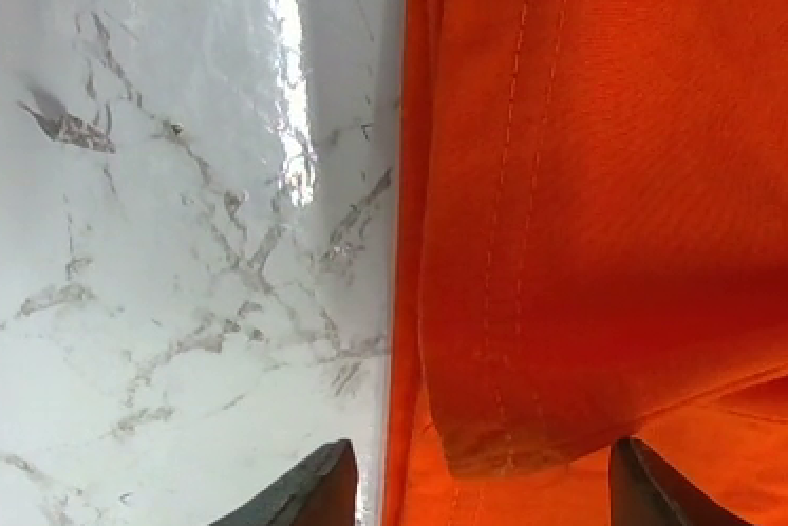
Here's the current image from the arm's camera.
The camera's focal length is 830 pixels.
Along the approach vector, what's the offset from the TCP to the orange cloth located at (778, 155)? Around 3.9 cm
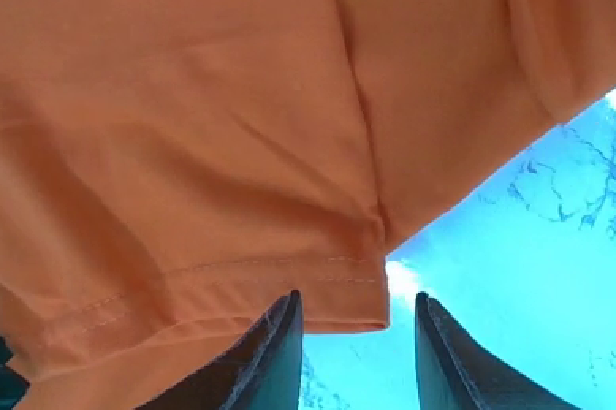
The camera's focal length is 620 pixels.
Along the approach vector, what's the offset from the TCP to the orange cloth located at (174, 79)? Around 7.2 cm
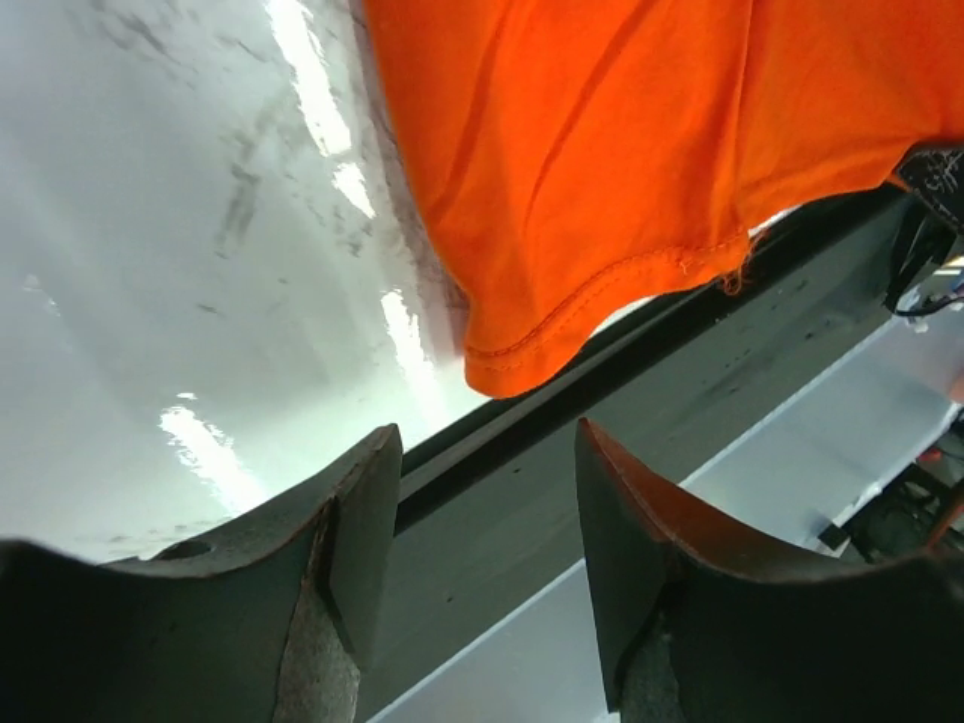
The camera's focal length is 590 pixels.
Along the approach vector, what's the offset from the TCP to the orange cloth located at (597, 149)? Around 6.3 cm
